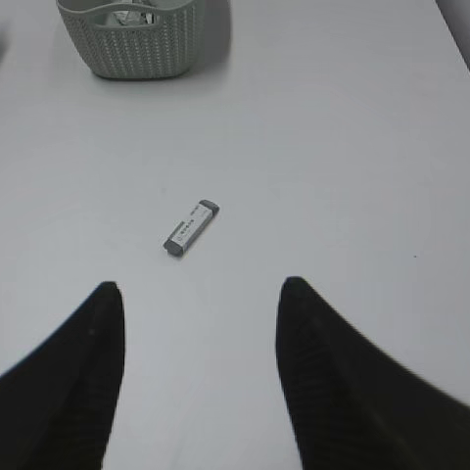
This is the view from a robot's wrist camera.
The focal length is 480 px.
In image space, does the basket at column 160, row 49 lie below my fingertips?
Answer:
No.
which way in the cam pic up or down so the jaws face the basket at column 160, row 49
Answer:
Go up.
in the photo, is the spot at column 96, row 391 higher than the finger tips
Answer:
No.
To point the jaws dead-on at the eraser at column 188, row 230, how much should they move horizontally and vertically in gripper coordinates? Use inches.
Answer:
The alignment correction needed for the eraser at column 188, row 230 in the tool frame is 0.3 inches to the left and 4.1 inches down.
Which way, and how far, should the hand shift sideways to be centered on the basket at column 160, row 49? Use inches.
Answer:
For the basket at column 160, row 49: 1.4 inches to the left.
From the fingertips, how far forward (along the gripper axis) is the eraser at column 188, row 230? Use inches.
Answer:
I'd say 10.4 inches.
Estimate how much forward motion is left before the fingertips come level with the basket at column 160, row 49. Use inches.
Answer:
16.5 inches forward.
